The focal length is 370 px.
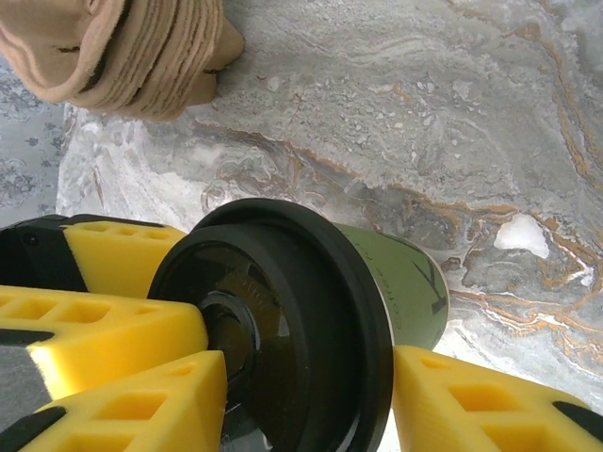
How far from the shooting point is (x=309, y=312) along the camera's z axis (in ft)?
0.276

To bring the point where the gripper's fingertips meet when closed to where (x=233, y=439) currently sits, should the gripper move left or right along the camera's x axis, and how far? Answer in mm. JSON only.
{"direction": "left", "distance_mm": 20}

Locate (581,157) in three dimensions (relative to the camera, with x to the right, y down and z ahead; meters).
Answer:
(0.115, -0.028, 0.151)

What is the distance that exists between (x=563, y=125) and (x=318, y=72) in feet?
0.450

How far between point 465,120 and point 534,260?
0.238 feet

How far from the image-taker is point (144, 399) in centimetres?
7.1

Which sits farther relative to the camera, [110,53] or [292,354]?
[110,53]

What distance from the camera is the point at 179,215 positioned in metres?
0.317

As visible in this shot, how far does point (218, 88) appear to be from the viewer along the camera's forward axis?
0.941ft

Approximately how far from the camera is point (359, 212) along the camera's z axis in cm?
21.3

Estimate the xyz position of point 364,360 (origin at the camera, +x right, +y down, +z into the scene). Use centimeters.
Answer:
(1.5, 3.2, 8.7)

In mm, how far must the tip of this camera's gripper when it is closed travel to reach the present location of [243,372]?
17

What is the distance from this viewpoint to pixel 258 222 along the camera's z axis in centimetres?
11.2

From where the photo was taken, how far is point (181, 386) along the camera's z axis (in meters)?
0.072

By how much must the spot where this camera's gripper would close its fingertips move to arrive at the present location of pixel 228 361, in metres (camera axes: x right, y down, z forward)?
(-0.022, 0.002, 0.008)

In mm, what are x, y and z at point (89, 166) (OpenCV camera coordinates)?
(-245, -69, 420)

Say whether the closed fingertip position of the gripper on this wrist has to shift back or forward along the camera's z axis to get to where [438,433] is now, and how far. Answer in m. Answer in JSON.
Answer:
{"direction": "back", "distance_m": 0.031}

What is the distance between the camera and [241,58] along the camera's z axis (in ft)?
0.892

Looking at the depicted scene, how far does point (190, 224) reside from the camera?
1.006 feet

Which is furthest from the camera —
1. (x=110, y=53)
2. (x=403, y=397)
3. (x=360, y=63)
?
(x=360, y=63)

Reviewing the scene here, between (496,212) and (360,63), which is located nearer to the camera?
(496,212)

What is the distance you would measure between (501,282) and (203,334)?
13.6 centimetres

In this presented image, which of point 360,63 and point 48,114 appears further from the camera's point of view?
point 48,114

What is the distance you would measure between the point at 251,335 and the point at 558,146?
5.92 inches

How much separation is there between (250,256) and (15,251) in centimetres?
10.9

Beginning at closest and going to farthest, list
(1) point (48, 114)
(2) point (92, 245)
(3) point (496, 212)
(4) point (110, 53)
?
(2) point (92, 245), (3) point (496, 212), (4) point (110, 53), (1) point (48, 114)

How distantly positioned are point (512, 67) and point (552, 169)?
0.050m
